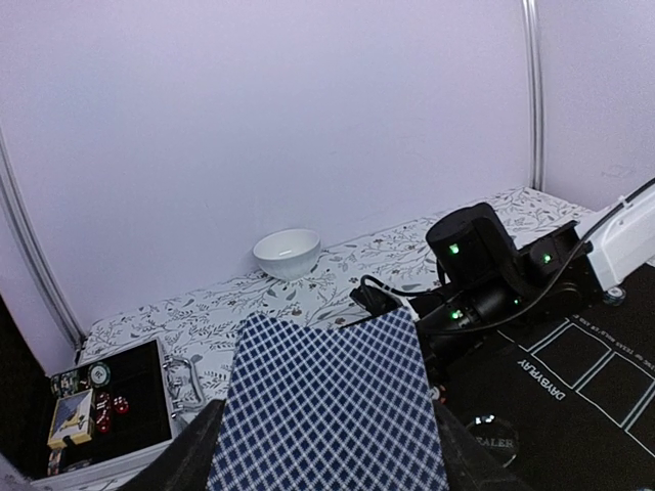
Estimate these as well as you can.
Estimate how far from the lens point (183, 335) is. Use centimetres. Reply in plain English.
Answer:
Around 51.7 centimetres.
In this picture, how far from the camera is the held cards at (328, 399)? Use centimetres. Reply in plain English.
Answer:
I'd estimate 9.1 centimetres.
How far away from the viewer does point (508, 371) sit? Use centimetres. Reply in plain English.
Answer:
About 34.7 centimetres from the camera.
Which one is deeper in the image, point (58, 382) or point (180, 305)? Reply in plain English.
Answer:
point (180, 305)
What's the depth to point (365, 242)? Use centimetres. Reply in plain English.
Answer:
70.4 centimetres from the camera.
How far back from the lens is point (376, 76)? Use centimetres. Reply in plain English.
Answer:
The depth is 61.9 centimetres.
please estimate depth for point (178, 263)
Use centimetres. Reply in plain English.
Answer:
Close to 61.3 centimetres.
